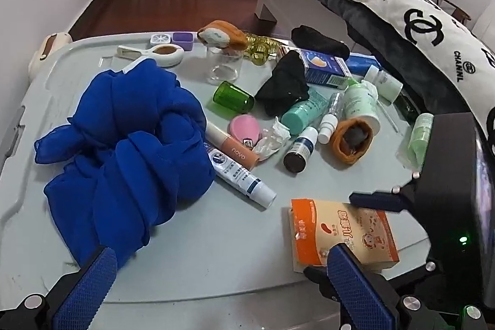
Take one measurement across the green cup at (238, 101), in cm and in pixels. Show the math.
Actual size ~ 4.7 cm
Edge pixels: (216, 90), (252, 108)
Size in pixels = sqrt((252 - 216)**2 + (108 - 90)**2) = 40 px
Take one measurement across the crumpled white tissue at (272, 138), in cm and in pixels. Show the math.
Actual size ~ 4.2 cm
Edge pixels: (255, 153), (286, 127)
Size in pixels = sqrt((286 - 255)**2 + (153 - 127)**2) = 40 px
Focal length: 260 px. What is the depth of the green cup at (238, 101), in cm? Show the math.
Distance = focal length * actual size / size in pixels = 260 * 4.7 / 40 = 30.6 cm
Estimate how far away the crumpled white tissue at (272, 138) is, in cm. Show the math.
Distance = focal length * actual size / size in pixels = 260 * 4.2 / 40 = 27.3 cm
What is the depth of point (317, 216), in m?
0.22
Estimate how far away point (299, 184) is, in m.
0.26
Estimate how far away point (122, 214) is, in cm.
14.8
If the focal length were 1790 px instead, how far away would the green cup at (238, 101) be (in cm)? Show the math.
Distance = focal length * actual size / size in pixels = 1790 * 4.7 / 40 = 210.3 cm
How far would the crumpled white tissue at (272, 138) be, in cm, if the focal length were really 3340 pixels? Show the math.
Distance = focal length * actual size / size in pixels = 3340 * 4.2 / 40 = 350.7 cm
